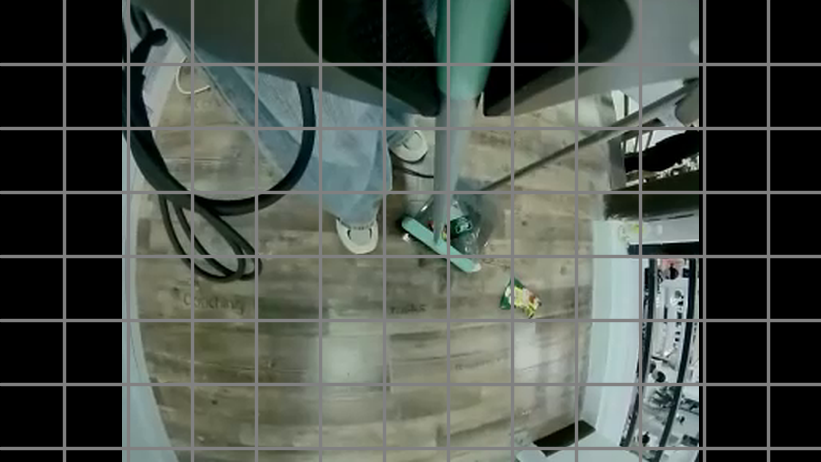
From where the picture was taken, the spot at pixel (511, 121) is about 83.5 centimetres away.
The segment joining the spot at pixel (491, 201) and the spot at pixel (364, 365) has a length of 67.4 centimetres.
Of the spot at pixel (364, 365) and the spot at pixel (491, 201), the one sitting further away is the spot at pixel (491, 201).
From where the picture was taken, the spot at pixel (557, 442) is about 72.0 centimetres away.
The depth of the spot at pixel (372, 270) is 70.7 centimetres.
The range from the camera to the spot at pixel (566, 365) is 81.3 centimetres.
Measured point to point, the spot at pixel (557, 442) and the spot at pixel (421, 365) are 76.9 centimetres apart.
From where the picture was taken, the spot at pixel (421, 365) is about 71.0 centimetres away.
